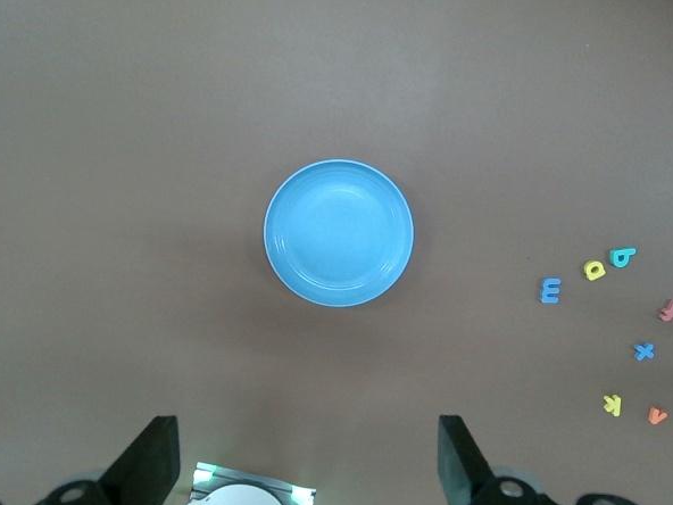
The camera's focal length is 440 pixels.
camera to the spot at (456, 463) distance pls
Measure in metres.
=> Approximately 0.124 metres.
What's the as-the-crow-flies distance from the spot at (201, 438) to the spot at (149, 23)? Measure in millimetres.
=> The distance is about 591 millimetres.
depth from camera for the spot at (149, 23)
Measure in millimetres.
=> 548 millimetres.
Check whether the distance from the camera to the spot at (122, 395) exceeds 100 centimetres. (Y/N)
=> N
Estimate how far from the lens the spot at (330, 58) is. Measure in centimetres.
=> Looks like 55.7 centimetres.
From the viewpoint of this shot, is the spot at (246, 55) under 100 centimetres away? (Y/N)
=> Y
